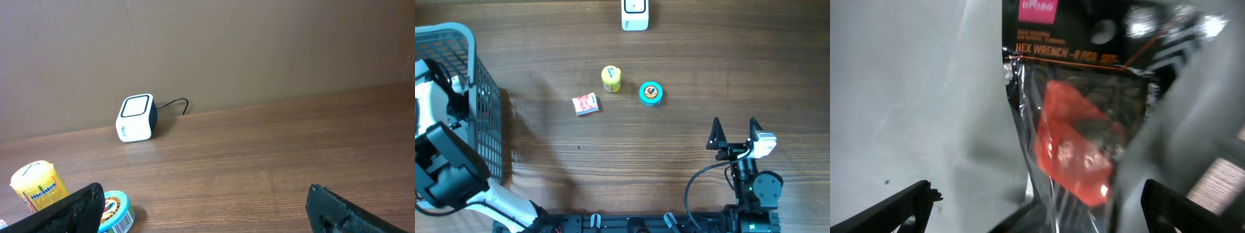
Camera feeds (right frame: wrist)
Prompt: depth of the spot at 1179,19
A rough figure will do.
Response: 9 cm.

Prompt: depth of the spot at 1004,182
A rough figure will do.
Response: 12 cm.

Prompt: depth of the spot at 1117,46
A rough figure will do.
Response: 9 cm.

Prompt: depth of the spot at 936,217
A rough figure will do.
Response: 13 cm.

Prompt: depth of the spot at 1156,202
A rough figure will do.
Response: 8 cm.

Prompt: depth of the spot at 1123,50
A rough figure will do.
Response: 9 cm.

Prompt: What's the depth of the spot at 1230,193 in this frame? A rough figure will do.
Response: 9 cm.

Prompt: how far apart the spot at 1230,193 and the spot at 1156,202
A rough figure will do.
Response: 3 cm.

